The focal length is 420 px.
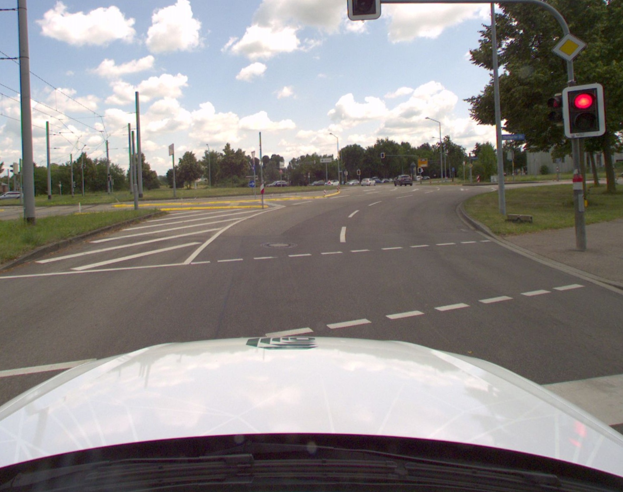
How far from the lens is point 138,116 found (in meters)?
31.8

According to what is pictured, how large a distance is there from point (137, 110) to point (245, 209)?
18.2 meters

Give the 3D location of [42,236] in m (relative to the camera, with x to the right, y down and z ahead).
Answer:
(-6.14, -0.20, 9.18)

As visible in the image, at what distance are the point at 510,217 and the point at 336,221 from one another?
523 cm

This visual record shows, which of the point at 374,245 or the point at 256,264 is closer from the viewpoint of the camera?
the point at 256,264

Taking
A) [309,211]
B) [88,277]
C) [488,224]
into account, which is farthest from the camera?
[309,211]

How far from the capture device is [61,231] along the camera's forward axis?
34.7 ft

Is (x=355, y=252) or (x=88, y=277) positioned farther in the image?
(x=355, y=252)

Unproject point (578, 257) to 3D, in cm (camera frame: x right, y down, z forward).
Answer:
(477, 14, 819)

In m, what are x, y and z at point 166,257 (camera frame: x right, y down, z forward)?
(-2.89, 0.21, 8.21)

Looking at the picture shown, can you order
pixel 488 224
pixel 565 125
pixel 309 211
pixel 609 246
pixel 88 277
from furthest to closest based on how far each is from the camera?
pixel 309 211
pixel 488 224
pixel 609 246
pixel 565 125
pixel 88 277

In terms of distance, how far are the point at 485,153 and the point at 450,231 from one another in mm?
62942

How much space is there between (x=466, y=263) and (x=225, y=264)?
4.22 m

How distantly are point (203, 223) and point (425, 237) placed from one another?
729 cm

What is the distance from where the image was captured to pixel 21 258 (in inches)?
303

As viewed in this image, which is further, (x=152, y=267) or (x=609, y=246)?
(x=609, y=246)

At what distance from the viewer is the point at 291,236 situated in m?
11.0

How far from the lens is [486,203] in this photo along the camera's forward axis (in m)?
19.6

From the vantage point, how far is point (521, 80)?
16.2 metres

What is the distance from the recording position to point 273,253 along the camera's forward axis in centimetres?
848

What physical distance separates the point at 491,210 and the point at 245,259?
11.5 meters

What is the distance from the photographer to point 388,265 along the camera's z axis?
7487 mm

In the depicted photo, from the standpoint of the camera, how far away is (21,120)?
40.8 feet
